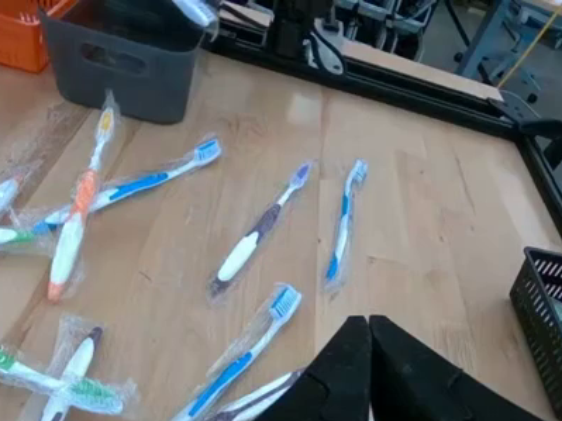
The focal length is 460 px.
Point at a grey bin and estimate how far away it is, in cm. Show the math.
Location: (123, 44)
Edge pixels: (51, 61), (195, 61)
Size in the image = 195 - 51 = 144 px
Physical size ≈ 12.9 cm
Depth = focal length × physical size / size in the image = 460 × 12.9 / 144 = 41.2 cm
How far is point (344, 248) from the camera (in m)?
0.42
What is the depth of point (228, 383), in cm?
29.6
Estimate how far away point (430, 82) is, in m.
0.69
